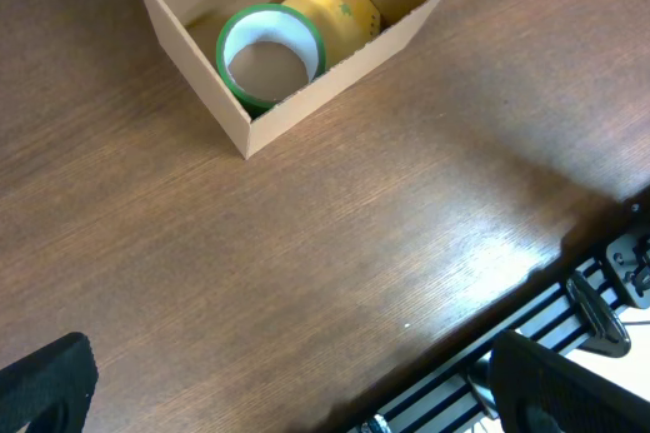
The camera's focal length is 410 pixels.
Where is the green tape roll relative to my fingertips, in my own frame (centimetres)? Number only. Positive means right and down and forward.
[-2, -6, +31]
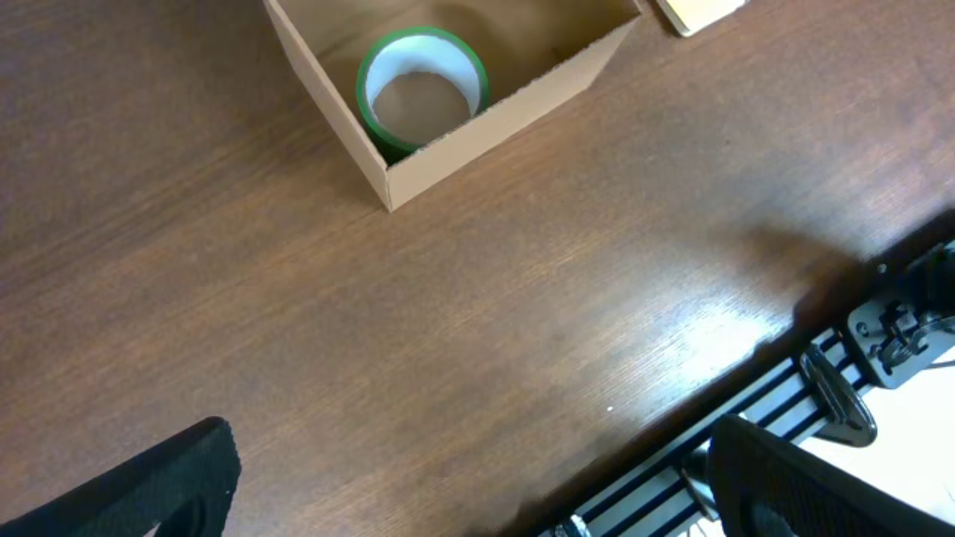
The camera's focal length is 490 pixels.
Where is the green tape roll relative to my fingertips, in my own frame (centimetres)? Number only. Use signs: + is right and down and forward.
[-4, -6, +31]
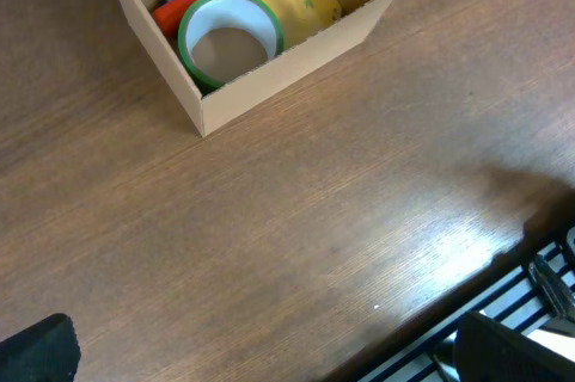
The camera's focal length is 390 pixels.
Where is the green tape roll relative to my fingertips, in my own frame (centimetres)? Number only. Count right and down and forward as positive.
[-4, -7, +31]
